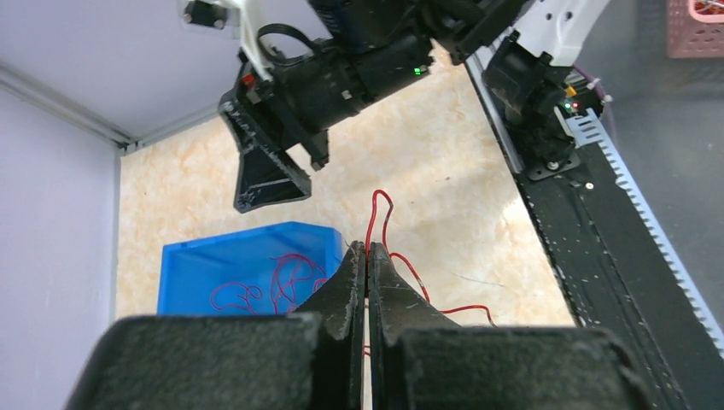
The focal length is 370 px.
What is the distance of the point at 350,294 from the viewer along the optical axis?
93 millimetres

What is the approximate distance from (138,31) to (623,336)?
83.1 centimetres

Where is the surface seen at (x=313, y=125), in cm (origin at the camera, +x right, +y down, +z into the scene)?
(-4.4, -6.3, 29.6)

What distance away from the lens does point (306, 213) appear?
599 mm

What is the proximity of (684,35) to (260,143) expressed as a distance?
0.545 meters

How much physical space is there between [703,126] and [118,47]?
88.9 cm

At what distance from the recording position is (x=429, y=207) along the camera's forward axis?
54.4cm

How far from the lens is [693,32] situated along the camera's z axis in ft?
1.484

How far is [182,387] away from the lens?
0.031 m

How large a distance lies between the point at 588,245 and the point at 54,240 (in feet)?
2.735

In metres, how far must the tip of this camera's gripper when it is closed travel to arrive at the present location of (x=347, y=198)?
0.440

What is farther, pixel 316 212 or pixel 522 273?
pixel 316 212

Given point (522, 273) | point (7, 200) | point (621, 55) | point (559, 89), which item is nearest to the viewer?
point (559, 89)

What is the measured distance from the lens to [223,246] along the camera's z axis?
20.30 inches

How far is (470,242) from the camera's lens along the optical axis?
51.1 cm

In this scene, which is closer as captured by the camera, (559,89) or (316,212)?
(559,89)

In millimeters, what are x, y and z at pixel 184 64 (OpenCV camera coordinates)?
(-344, -264, 686)

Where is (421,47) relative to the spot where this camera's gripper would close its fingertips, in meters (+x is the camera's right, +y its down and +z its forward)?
(0.038, -0.131, 0.112)

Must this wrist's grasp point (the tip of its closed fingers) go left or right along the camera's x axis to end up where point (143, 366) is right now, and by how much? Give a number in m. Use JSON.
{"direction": "left", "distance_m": 0.020}

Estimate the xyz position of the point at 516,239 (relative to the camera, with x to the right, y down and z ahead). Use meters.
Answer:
(0.199, 0.046, 0.495)

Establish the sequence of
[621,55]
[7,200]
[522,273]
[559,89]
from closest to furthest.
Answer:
1. [559,89]
2. [522,273]
3. [621,55]
4. [7,200]

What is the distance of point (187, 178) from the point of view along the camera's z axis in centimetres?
69.8

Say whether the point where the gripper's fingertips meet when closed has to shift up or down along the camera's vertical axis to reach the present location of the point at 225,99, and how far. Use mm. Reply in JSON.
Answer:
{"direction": "up", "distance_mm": 90}

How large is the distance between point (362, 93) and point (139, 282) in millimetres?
593

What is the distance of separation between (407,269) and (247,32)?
1.223ft

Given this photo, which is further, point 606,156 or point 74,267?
point 74,267

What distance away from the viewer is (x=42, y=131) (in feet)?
2.178
